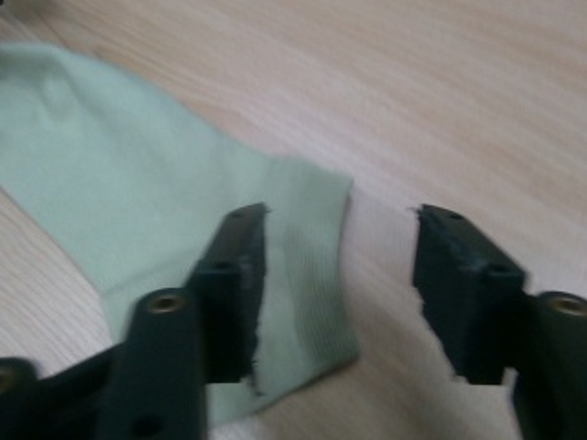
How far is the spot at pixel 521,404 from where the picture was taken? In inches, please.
About 2.7 in from the camera.

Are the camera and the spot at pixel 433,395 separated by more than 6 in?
No

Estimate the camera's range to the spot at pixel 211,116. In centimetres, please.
Looks like 16.9 cm.

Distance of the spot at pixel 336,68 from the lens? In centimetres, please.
About 17.6 cm from the camera.

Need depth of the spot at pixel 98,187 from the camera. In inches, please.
The spot at pixel 98,187 sits about 6.1 in away.

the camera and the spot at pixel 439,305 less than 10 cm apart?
Yes

